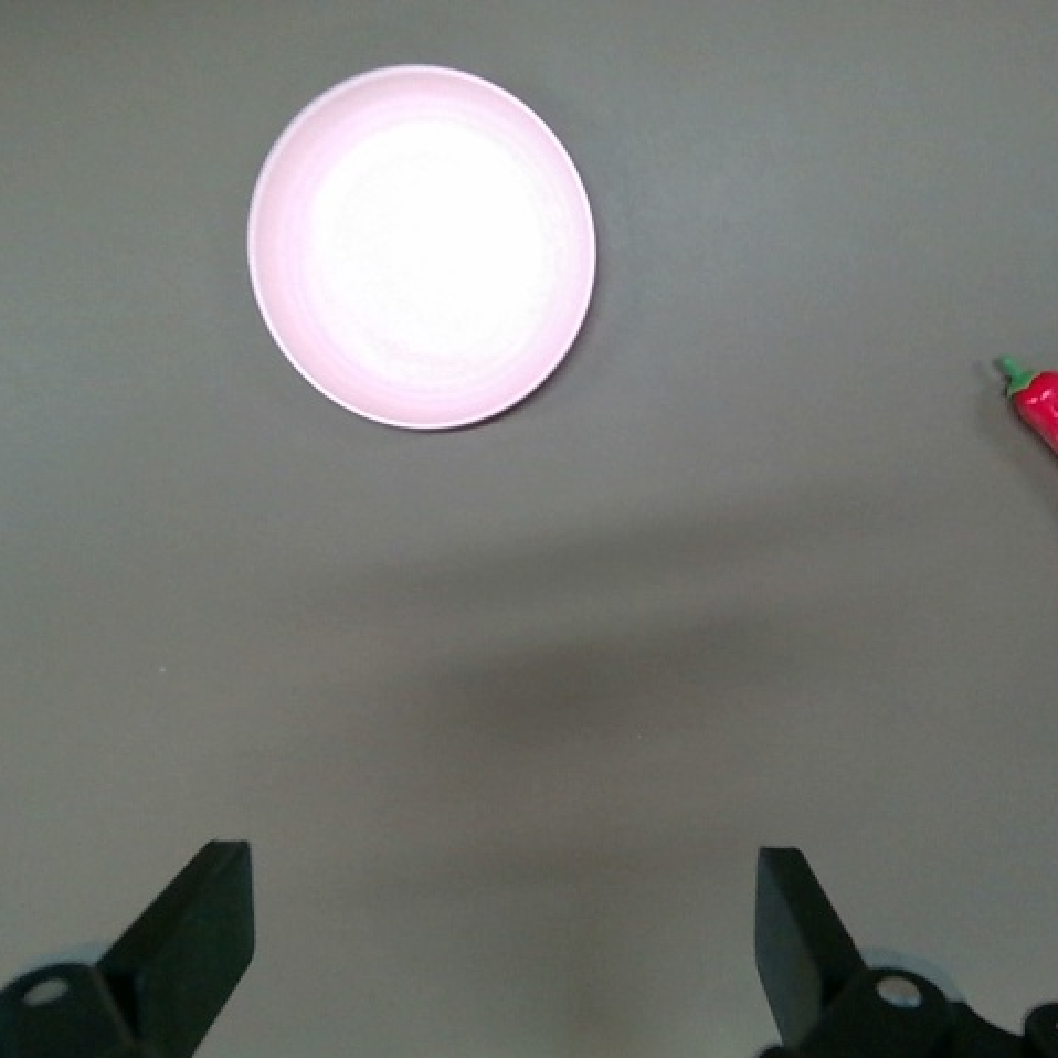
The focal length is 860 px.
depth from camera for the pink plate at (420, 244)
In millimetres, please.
Around 497 mm.
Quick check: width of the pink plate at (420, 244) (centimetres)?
About 19.7 cm across.
